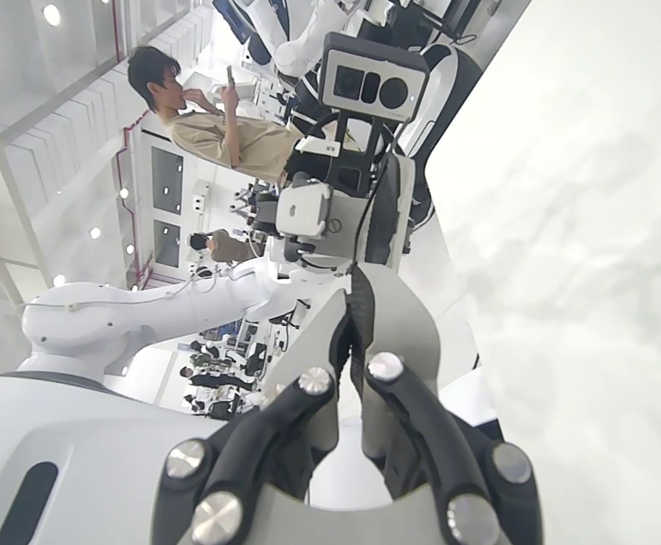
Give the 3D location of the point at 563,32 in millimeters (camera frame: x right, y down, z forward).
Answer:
(238, -241, 333)

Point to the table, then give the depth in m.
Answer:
(617,217), 0.228 m

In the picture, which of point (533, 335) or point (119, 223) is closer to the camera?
point (533, 335)

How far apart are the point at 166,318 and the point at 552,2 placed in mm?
650

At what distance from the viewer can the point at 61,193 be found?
4495mm

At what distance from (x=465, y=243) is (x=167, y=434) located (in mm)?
422

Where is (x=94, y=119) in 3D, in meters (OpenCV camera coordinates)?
(-2.978, -1.941, 4.608)

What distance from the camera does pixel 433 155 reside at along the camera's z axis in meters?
0.534

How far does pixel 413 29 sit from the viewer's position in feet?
7.957

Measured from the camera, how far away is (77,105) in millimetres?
4348

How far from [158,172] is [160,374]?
303.9 cm

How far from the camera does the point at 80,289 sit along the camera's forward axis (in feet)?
1.647

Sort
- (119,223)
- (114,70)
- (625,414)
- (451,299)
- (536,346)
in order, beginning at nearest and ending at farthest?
(625,414) < (536,346) < (451,299) < (114,70) < (119,223)

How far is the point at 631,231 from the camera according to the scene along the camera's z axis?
21.4cm

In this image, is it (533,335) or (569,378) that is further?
(533,335)

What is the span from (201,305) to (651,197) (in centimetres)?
56.6

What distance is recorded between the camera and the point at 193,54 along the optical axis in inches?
233.92

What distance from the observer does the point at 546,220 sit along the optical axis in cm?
28.5
